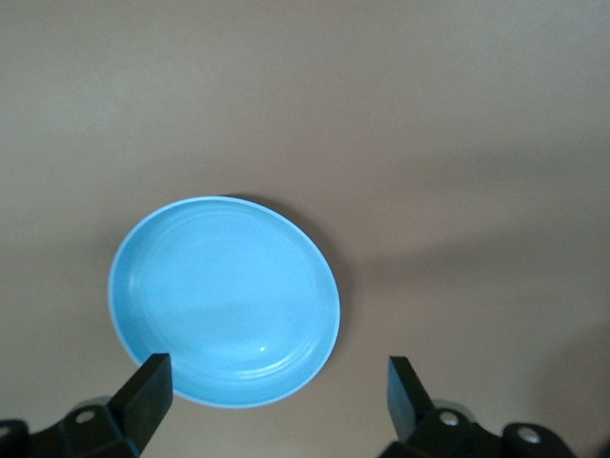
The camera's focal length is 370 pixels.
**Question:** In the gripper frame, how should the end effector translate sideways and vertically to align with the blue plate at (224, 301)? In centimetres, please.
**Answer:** You'd move 6.2 cm to the left and 2.3 cm down.

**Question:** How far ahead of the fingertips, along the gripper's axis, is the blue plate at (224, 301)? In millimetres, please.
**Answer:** The blue plate at (224, 301) is 168 mm ahead.

